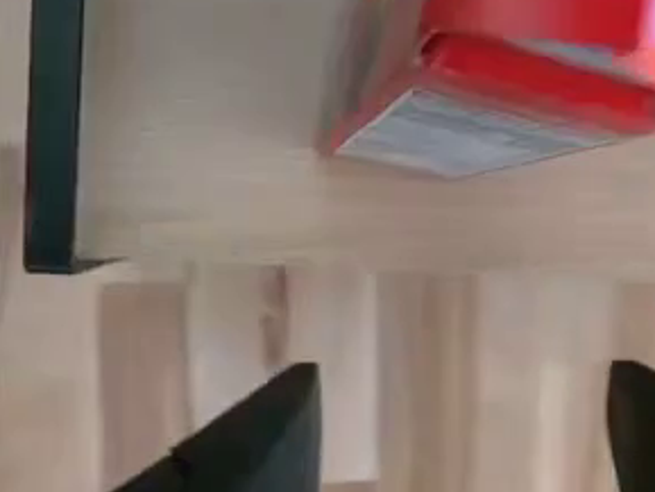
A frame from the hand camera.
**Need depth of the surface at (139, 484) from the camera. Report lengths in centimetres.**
approximately 7 centimetres

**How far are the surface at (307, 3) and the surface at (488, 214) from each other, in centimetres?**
approximately 8 centimetres

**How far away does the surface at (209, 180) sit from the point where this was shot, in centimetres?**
approximately 22 centimetres

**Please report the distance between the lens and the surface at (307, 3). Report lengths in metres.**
approximately 0.22 metres

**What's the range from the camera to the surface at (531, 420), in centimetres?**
approximately 38 centimetres

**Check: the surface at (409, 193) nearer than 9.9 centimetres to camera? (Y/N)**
N

